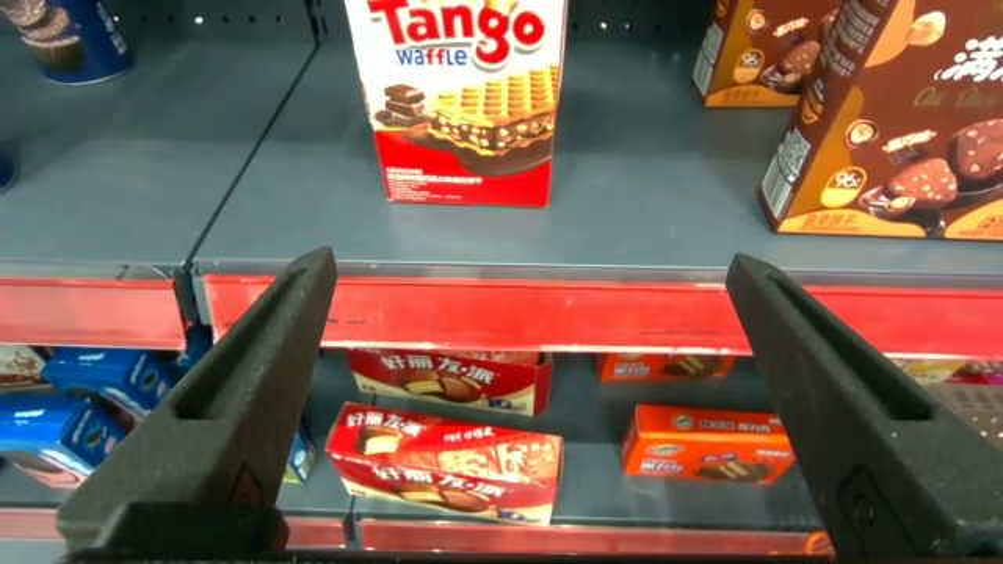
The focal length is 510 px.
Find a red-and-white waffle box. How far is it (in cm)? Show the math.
Location: (486, 381)
Endpoints: (357, 379), (551, 385)
Span in pixels = sqrt((551 - 357)^2 + (385 - 379)^2) = 194 px
Actual span: about 26.6 cm
Distance = focal length * actual span / span in pixels = 510 * 26.6 / 194 = 69.9 cm
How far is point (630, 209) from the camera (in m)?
0.33
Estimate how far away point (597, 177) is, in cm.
35.4
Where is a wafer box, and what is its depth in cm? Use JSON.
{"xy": [718, 445], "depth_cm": 59.4}
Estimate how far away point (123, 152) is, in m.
0.36
